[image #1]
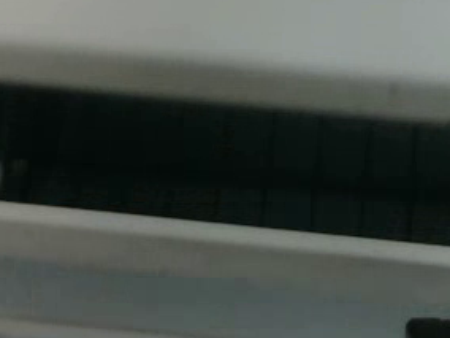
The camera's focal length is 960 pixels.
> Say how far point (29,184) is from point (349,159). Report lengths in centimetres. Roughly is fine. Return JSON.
{"estimate_cm": 16}
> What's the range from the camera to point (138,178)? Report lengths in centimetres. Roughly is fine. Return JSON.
{"estimate_cm": 49}
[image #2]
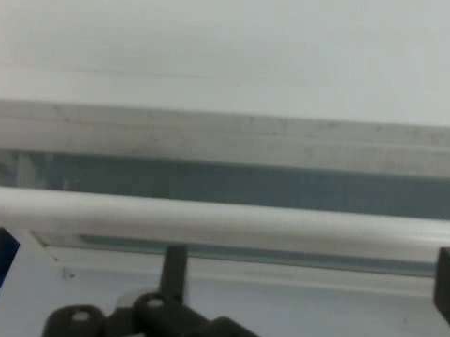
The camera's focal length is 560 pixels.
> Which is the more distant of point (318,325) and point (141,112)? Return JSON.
{"estimate": "point (318,325)"}
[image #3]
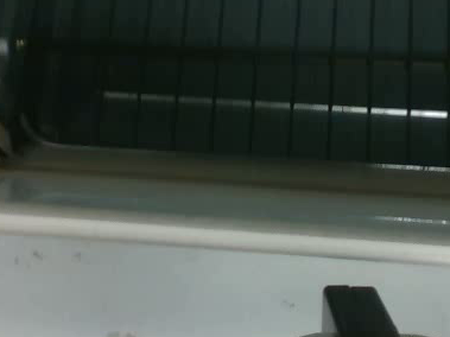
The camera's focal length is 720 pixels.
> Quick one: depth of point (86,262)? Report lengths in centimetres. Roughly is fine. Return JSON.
{"estimate_cm": 45}
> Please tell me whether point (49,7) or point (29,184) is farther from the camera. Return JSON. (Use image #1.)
{"estimate": "point (29,184)"}
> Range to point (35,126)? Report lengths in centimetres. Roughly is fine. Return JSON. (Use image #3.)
{"estimate_cm": 44}
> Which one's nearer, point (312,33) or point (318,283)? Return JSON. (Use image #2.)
{"estimate": "point (312,33)"}
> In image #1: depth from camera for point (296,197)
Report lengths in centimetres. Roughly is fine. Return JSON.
{"estimate_cm": 48}
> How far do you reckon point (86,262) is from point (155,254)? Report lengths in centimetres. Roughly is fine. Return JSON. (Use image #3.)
{"estimate_cm": 4}
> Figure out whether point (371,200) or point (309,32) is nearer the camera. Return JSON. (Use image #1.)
{"estimate": "point (309,32)"}
